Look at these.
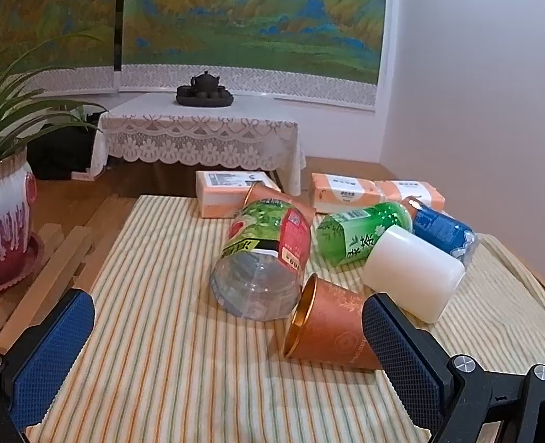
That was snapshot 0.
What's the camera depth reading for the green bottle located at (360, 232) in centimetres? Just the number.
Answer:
37.8
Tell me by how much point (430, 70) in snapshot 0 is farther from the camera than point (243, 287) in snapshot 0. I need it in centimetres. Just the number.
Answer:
108.4
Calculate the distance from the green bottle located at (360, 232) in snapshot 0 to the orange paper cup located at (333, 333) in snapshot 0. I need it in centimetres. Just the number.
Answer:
17.5
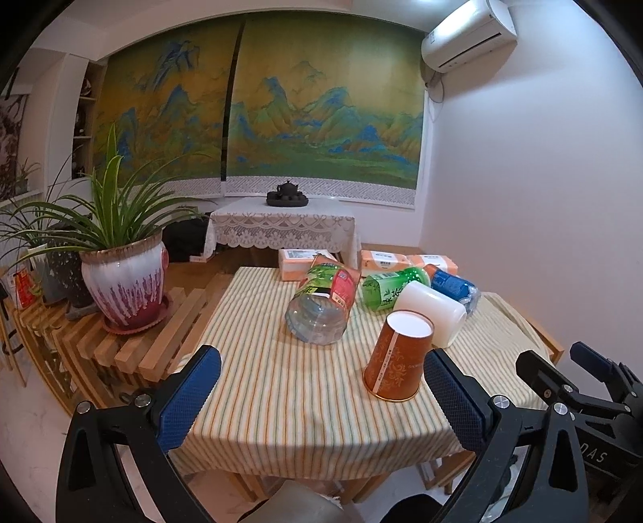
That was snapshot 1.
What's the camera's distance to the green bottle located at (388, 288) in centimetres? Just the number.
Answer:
40.4
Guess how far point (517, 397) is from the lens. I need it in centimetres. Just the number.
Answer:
22.3
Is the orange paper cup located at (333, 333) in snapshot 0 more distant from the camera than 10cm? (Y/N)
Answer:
Y
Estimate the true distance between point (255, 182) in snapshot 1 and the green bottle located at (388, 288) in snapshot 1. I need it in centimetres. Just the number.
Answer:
160.4
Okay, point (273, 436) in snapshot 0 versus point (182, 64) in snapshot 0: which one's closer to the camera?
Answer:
point (273, 436) in snapshot 0
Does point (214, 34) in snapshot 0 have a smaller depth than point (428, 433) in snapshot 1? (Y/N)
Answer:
N
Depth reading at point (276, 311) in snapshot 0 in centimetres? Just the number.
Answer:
29.4
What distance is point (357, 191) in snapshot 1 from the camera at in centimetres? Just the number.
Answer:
178.9
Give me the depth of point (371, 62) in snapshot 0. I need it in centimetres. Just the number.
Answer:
168.0
